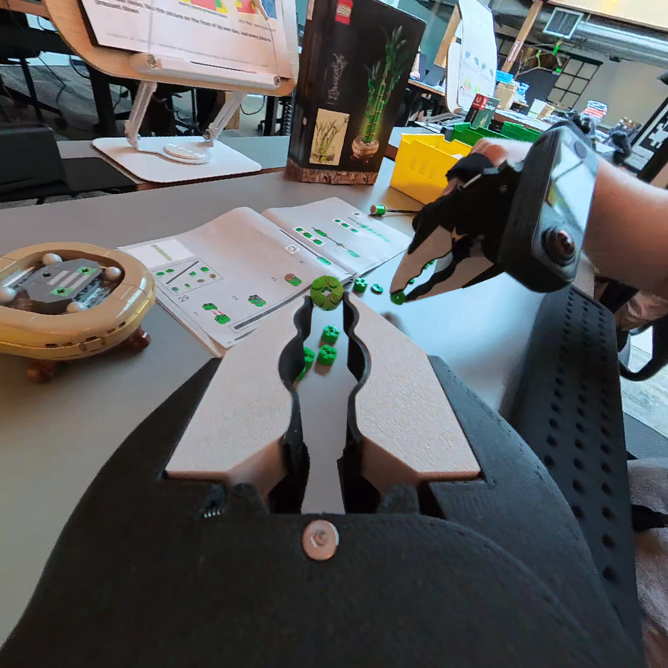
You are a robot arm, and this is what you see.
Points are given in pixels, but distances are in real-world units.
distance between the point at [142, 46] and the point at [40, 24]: 1.425 meters.
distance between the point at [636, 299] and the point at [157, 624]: 1.351 meters.
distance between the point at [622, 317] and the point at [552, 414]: 1.063 meters.
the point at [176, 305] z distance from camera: 0.278 meters.
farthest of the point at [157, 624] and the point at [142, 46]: The point at [142, 46].
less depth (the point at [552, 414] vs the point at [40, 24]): The point at [552, 414].
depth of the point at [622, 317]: 1.019 meters.
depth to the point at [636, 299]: 0.973 meters.
